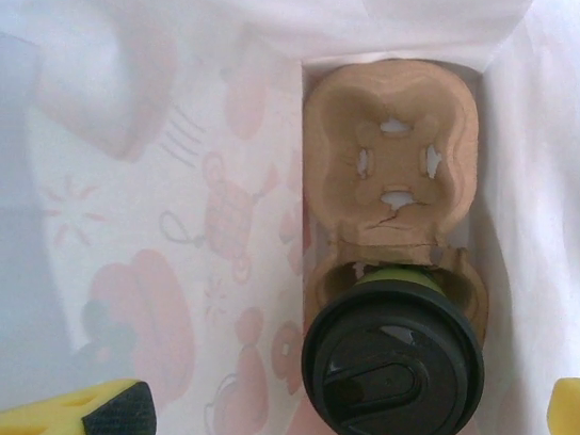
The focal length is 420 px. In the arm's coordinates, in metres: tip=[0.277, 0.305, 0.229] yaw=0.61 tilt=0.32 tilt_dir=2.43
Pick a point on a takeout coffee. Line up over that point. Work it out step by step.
Takeout coffee: pixel (393, 365)
Where the gripper would land: (364, 281)
Error right in the image: about 0.015 m
Error up in the image: about -0.035 m
Image right, in the arm's axes = (cos(yaw), sin(yaw)) = (cos(0.61), sin(0.61)) = (0.820, 0.573)
Image up, in the arm's axes = (-sin(yaw), cos(yaw)) = (-0.573, 0.820)
Move = error right * image right + error up * image up = 0.015 * (0.820, 0.573) + (-0.035) * (-0.573, 0.820) = (0.032, -0.020) m
New position = tip + move = (0.277, 0.305) + (0.032, -0.020) = (0.309, 0.285) m
Length of the move = sqrt(0.032^2 + (-0.020)^2) = 0.038 m
Lined up before the move (within 0.02 m)? 0.038 >= 0.02, so no
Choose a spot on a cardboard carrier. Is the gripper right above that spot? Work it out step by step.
Cardboard carrier: pixel (389, 160)
Where the gripper would land: (364, 281)
Error right in the image: about 0.015 m
Error up in the image: about 0.063 m
Image right, in the arm's axes = (cos(yaw), sin(yaw)) = (cos(0.61), sin(0.61)) = (0.820, 0.573)
Image up, in the arm's axes = (-sin(yaw), cos(yaw)) = (-0.573, 0.820)
Move = error right * image right + error up * image up = 0.015 * (0.820, 0.573) + 0.063 * (-0.573, 0.820) = (-0.024, 0.060) m
New position = tip + move = (0.277, 0.305) + (-0.024, 0.060) = (0.253, 0.365) m
Length of the move = sqrt((-0.024)^2 + 0.060^2) = 0.065 m
Lined up (within 0.02 m)? 0.065 >= 0.02, so no
